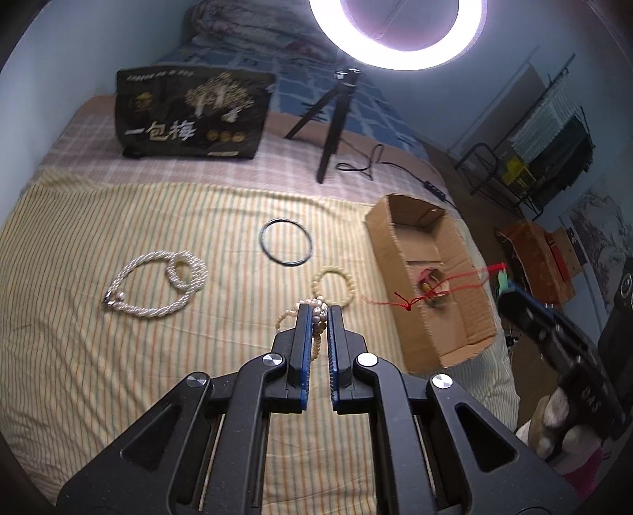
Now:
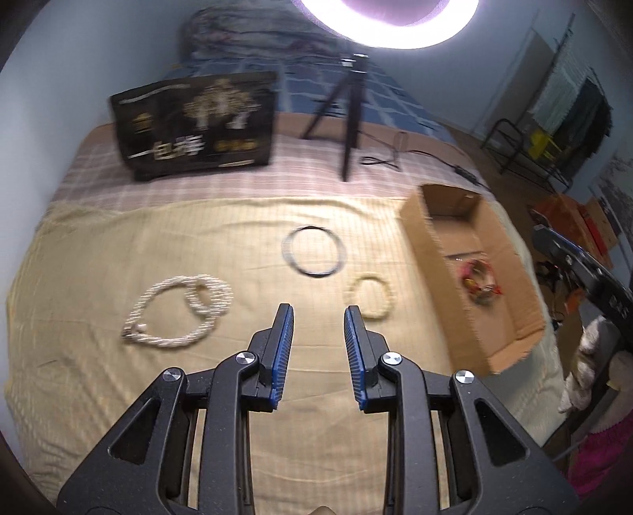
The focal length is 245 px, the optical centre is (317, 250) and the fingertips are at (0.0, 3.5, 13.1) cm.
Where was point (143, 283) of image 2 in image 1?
[125, 254]
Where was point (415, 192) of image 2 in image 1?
[383, 200]
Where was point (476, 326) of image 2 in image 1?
[429, 326]
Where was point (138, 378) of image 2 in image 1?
[113, 345]
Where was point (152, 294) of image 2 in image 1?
[133, 266]
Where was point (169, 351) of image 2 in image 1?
[145, 321]
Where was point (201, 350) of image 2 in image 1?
[175, 322]
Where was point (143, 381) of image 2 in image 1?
[117, 349]
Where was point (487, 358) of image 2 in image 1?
[439, 356]
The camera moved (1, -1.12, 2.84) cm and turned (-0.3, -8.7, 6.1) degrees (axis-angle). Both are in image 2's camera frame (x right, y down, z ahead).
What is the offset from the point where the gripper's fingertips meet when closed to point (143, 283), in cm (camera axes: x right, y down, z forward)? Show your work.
Same point in image 1: (125, 254)
Lens distortion: too large to triangulate
Depth by eye ≈ 21.8 cm
Right of the camera ≈ -19.1 cm
Down from the camera ≈ 3.6 cm
Offset = (right, down, depth) - fingertips = (-19.1, 3.6, 21.8) - (0.0, 3.5, 13.1) = (-19.1, 0.1, 8.7) cm
If I closed now, would that point be between the fingertips? no
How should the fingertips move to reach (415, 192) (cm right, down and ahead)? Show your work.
Same point in image 1: (383, 200)
Lens distortion: small
With the camera's turn undone = (383, 200) rotated by (0.3, 8.7, -6.1) degrees = (419, 187)
Parallax in y = 187 - 192 = -5 px, too small to triangulate
Depth by eye ≈ 30.0 cm
Right of the camera ≈ 13.0 cm
Down from the camera ≈ -7.6 cm
Offset = (right, down, depth) - fingertips = (13.0, -7.6, 30.0) - (0.0, 3.5, 13.1) = (13.0, -11.1, 16.9) cm
If I closed now, would that point be between the fingertips? no
